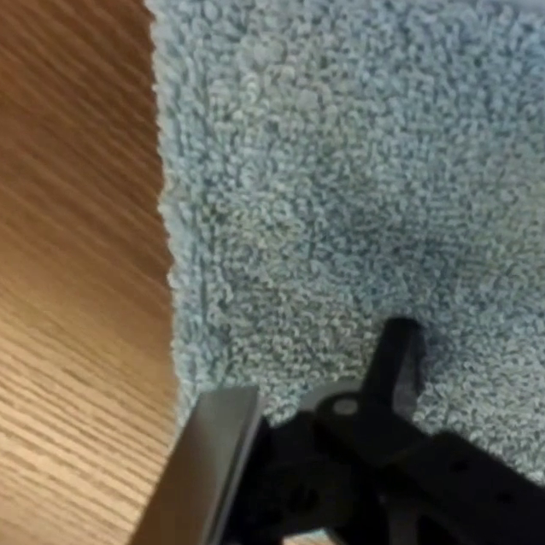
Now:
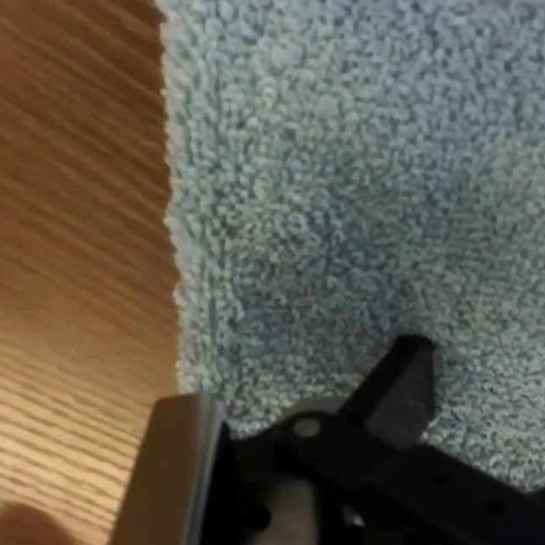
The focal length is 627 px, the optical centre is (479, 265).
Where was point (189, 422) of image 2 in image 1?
on the gripper
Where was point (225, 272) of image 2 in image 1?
moved
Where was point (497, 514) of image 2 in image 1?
on the gripper
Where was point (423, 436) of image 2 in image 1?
on the gripper
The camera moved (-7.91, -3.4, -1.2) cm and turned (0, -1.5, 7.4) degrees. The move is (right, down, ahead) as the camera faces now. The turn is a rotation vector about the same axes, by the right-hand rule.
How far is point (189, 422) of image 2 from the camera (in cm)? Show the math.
Same point in image 1: it moves with the camera, so can't triangulate
Estimated depth ≈ 10.5 cm
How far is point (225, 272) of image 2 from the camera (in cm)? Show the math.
Same point in image 1: it moved, so can't triangulate
Estimated depth ≈ 14.1 cm
